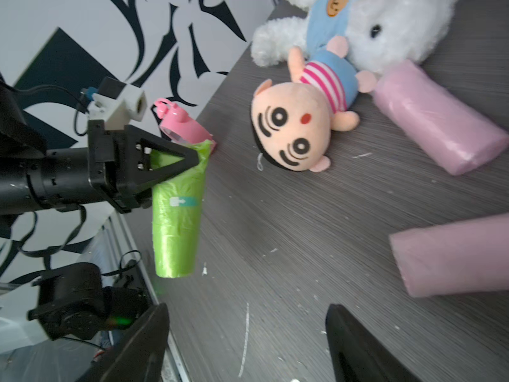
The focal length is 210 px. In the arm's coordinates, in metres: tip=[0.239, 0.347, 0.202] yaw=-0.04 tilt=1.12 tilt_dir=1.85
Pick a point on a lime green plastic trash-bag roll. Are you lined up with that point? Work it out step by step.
Lime green plastic trash-bag roll: at (178, 194)
Where the gripper would land, going straight down: (346, 328)
Error right in the image ~ -0.128 m
Error up in the image ~ 0.122 m
Image right, in the arm's axes = (cos(yaw), sin(yaw)) = (cos(-0.04), sin(-0.04)) = (0.999, -0.040)
Image up, in the arm's axes = (-sin(yaw), cos(yaw)) = (0.040, 0.999)
Move = error right * image right + error up * image up = -0.128 * (0.999, -0.040) + 0.122 * (0.040, 0.999) = (-0.123, 0.127) m
Goal = tip + move = (0.239, 0.347) + (-0.123, 0.127) = (0.116, 0.474) m
Distance to move = sqrt((-0.123)**2 + 0.127**2) = 0.177 m
Lined up (within 0.02 m)? 0.177 >= 0.02, so no
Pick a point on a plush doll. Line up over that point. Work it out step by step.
Plush doll: at (299, 109)
Where the gripper would land, going straight down: (346, 328)
Error right in the image ~ 0.013 m (as if seen from straight overhead; perspective puts the point's pixel left of the landing spot)
Error up in the image ~ 0.216 m
Image right, in the arm's axes = (cos(yaw), sin(yaw)) = (cos(-0.04), sin(-0.04)) = (0.999, -0.040)
Image up, in the arm's axes = (-sin(yaw), cos(yaw)) = (0.040, 0.999)
Move = error right * image right + error up * image up = 0.013 * (0.999, -0.040) + 0.216 * (0.040, 0.999) = (0.022, 0.215) m
Goal = tip + move = (0.239, 0.347) + (0.022, 0.215) = (0.261, 0.562) m
Distance to move = sqrt(0.022**2 + 0.215**2) = 0.216 m
Lined up before moving (within 0.02 m)? 0.216 >= 0.02, so no
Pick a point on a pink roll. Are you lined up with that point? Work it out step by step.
Pink roll: at (456, 136)
Where the gripper would land, going straight down: (346, 328)
Error right in the image ~ 0.145 m
Error up in the image ~ 0.148 m
Image right, in the arm's axes = (cos(yaw), sin(yaw)) = (cos(-0.04), sin(-0.04)) = (0.999, -0.040)
Image up, in the arm's axes = (-sin(yaw), cos(yaw)) = (0.040, 0.999)
Move = error right * image right + error up * image up = 0.145 * (0.999, -0.040) + 0.148 * (0.040, 0.999) = (0.151, 0.142) m
Goal = tip + move = (0.239, 0.347) + (0.151, 0.142) = (0.390, 0.489) m
Distance to move = sqrt(0.151**2 + 0.142**2) = 0.207 m
Lined up (within 0.02 m)? 0.207 >= 0.02, so no
